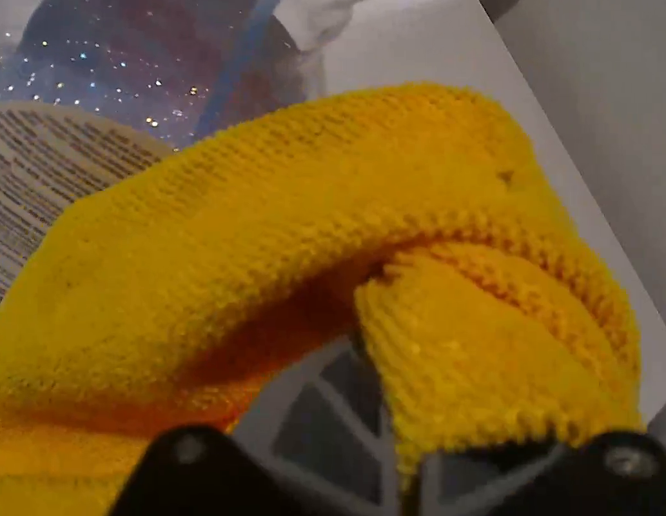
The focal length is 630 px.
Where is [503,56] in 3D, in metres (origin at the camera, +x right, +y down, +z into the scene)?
(0.162, -0.190, 0.570)

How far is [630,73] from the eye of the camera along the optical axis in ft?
1.778

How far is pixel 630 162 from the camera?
55.1 cm

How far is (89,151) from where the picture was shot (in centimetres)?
14.6

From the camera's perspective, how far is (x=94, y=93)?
0.138 meters

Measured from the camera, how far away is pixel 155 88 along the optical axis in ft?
0.442

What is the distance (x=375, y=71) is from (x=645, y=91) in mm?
278

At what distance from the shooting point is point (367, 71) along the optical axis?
16.98 inches

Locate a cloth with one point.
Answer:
[267,258]

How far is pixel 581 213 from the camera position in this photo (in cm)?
51.7

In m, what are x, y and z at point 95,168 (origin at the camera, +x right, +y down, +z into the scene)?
(-0.056, -0.020, 0.149)

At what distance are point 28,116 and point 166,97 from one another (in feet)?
0.117

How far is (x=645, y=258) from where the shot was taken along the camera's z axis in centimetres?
54.7
